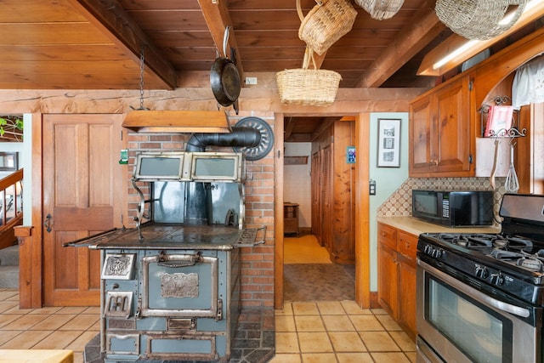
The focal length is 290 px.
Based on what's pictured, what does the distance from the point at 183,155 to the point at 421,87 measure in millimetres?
2380

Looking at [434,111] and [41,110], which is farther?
[41,110]

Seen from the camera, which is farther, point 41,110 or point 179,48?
point 41,110

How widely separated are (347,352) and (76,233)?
8.84 ft

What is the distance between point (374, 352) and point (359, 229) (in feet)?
3.65

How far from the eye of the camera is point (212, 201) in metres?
2.66

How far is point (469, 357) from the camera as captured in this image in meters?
1.39

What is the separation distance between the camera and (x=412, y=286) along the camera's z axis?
219 cm

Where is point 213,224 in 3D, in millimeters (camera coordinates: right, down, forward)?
(-517, 385, 2609)

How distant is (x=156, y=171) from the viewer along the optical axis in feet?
7.47

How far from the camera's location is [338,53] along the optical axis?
7.99 ft

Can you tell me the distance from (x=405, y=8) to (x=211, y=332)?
2.37 meters

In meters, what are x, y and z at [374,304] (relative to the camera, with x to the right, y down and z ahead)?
(1.01, 1.21, 2.89)

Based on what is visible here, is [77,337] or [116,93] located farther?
[116,93]

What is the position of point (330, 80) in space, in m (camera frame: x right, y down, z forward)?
(0.41, -0.71, 2.07)

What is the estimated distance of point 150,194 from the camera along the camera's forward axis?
2.64 m

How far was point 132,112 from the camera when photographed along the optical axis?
210cm

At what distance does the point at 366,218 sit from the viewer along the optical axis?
9.55ft

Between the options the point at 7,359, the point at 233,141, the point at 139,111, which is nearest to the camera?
the point at 7,359

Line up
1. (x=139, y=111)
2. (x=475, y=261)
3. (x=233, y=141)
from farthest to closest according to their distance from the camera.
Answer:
(x=233, y=141) → (x=139, y=111) → (x=475, y=261)

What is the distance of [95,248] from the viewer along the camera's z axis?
187 cm

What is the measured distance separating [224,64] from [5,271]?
3.60m

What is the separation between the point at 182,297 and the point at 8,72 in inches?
93.9
